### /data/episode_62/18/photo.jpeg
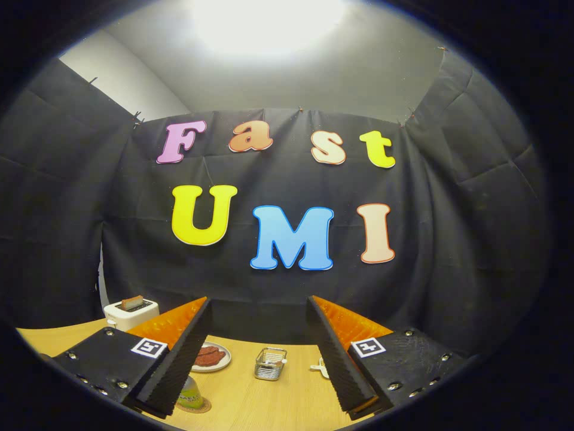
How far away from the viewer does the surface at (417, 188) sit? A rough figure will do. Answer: 0.80m
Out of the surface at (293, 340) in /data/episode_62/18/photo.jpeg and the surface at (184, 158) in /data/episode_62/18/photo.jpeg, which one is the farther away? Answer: The surface at (184, 158) in /data/episode_62/18/photo.jpeg
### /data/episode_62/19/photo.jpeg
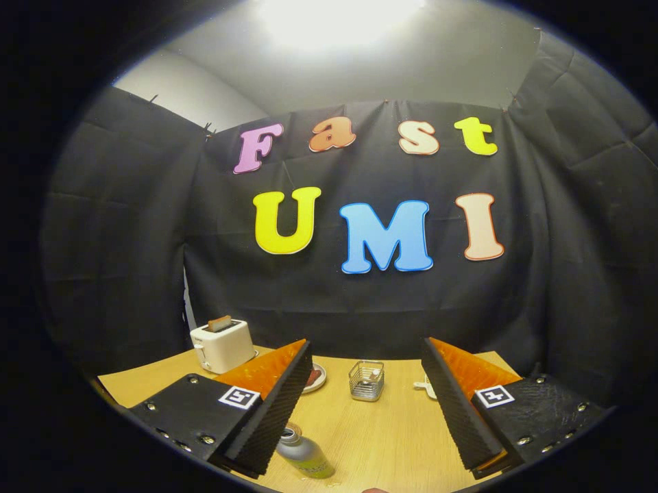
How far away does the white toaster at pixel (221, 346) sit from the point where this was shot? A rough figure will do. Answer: 0.55m
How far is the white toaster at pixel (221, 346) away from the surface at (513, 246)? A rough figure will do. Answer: 1.06m
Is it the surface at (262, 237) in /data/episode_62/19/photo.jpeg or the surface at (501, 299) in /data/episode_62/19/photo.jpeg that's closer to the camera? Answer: The surface at (501, 299) in /data/episode_62/19/photo.jpeg
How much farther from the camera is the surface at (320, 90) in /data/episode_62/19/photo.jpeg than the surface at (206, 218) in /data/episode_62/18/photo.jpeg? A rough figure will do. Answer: 1.06m
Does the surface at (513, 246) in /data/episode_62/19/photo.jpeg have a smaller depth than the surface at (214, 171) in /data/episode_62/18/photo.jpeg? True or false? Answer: True
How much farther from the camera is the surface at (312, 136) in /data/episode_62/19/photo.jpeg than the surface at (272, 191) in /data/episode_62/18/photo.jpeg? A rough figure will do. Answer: 0.13m
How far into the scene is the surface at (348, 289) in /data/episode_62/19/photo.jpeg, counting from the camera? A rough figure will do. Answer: 0.78m
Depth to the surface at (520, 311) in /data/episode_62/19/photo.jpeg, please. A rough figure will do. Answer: 0.57m
